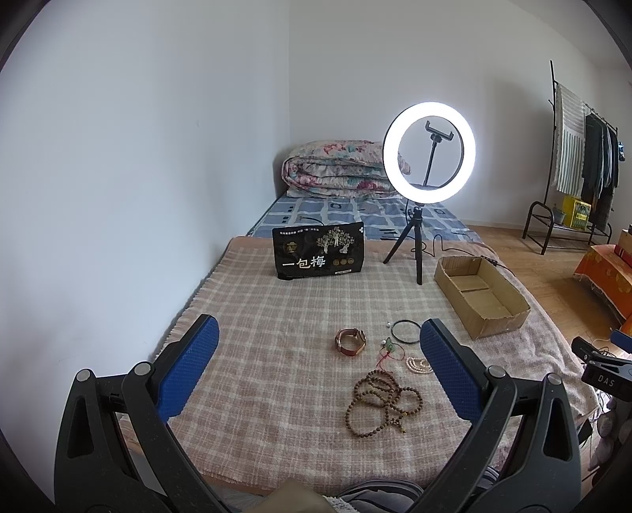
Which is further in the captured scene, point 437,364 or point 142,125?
point 142,125

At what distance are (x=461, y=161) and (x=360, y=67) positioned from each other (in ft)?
4.707

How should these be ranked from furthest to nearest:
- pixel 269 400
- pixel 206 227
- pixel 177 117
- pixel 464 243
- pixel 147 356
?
pixel 464 243 > pixel 206 227 > pixel 177 117 > pixel 147 356 > pixel 269 400

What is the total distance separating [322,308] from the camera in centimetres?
54.5

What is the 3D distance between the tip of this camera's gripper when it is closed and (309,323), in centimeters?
39.1

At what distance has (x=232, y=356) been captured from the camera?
414mm

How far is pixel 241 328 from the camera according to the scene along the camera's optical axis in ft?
1.575

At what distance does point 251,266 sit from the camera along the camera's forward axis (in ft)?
2.308

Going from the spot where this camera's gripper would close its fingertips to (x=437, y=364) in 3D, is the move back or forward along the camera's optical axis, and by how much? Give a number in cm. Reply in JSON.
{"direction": "back", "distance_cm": 4.2}

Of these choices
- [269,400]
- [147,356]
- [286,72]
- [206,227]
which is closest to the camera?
[269,400]

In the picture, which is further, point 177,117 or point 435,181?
point 435,181

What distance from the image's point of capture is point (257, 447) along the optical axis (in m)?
0.258

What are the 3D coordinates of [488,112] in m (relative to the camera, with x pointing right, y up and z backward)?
(1.436, 1.140, -1.410)

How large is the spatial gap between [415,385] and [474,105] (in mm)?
2091

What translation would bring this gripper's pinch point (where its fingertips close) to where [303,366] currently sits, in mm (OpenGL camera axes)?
(-23, -177, -270)

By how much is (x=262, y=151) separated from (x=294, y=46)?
1.089m

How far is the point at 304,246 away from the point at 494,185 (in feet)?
6.672

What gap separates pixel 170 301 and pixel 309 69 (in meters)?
1.776

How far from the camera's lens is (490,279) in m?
0.558

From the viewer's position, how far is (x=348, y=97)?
1.544 meters

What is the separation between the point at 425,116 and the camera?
1.457ft

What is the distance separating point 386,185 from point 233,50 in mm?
1096

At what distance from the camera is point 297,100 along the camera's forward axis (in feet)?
5.190

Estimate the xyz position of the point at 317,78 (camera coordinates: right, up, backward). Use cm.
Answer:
(0.8, 126.2, -148.8)

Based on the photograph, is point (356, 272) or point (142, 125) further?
point (356, 272)

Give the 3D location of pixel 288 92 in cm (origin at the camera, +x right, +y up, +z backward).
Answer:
(-20.5, 117.1, -154.2)

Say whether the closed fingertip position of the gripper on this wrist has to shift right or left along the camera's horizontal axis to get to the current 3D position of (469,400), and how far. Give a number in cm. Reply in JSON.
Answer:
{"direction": "right", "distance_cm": 5.3}
